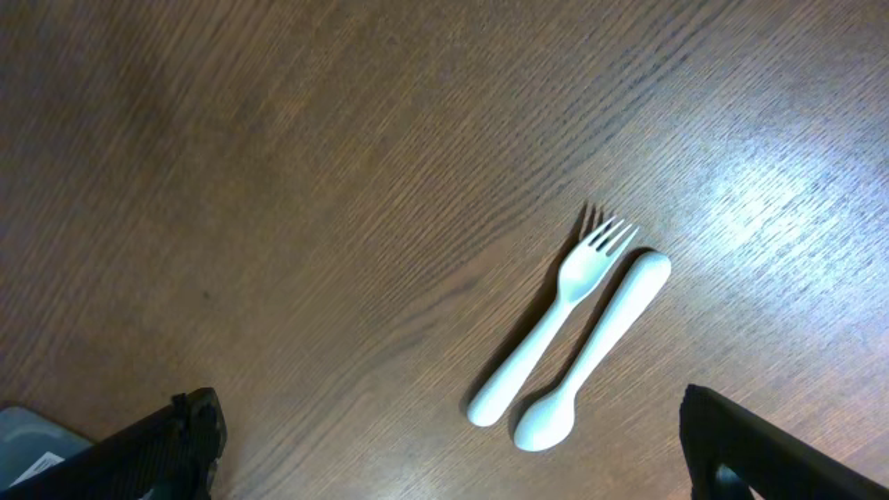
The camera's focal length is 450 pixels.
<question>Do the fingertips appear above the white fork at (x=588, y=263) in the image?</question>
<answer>no</answer>
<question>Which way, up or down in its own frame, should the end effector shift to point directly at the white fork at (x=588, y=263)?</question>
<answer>down</answer>
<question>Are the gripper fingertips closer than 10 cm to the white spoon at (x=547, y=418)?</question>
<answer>no</answer>
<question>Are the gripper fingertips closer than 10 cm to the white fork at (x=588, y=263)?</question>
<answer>no</answer>
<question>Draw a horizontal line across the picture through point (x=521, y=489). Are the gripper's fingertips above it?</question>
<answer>yes</answer>
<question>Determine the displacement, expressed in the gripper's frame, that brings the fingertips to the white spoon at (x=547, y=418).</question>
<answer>6.9 cm to the right / 15.0 cm down / 14.7 cm forward</answer>
